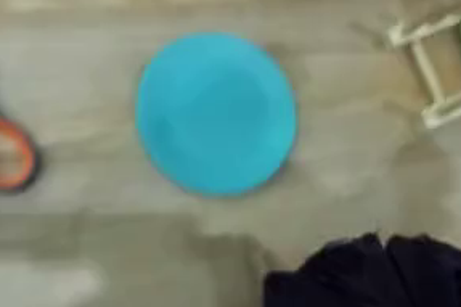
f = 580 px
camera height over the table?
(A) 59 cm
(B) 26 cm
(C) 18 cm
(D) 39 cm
D
